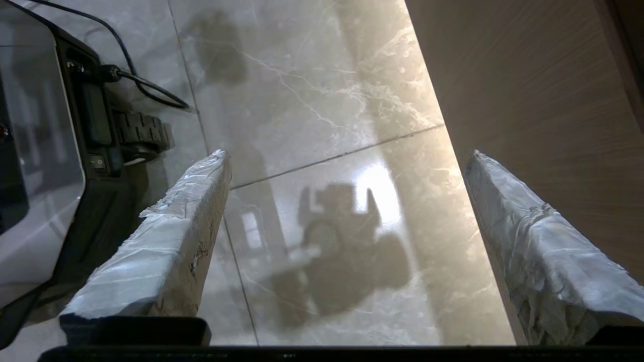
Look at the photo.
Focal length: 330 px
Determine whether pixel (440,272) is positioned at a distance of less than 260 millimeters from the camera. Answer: No
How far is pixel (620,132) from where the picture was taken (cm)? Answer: 13.8 centimeters
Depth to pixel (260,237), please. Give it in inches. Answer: 25.3 inches
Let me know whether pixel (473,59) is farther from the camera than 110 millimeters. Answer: Yes
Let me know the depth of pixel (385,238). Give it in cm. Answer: 61.0 centimeters
